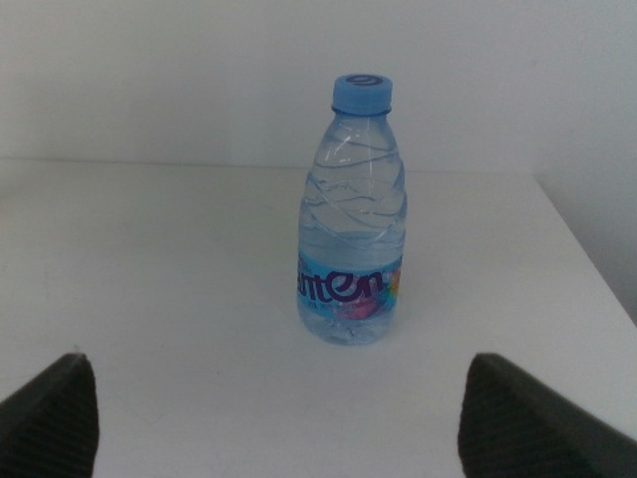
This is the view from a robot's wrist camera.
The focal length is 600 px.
### How long is the bottle seen at <352, 214> from one end to the other?
A: 3.5 inches
B: 6.5 inches
B

### I'm curious how wide the bottle seen at <352, 214> is.
A: 2.4 inches
B: 0.5 inches
C: 1.5 inches
D: 0.9 inches
A

### How far from the blue cap seen at <361, 90> is the bottle seen at <352, 214>?
A: 11.6 inches
B: 24.0 inches
C: 5.6 inches
D: 2.7 inches
D

### To grasp the blue cap, what opening width is needed?
A: 2.0 inches
B: 1.2 inches
B

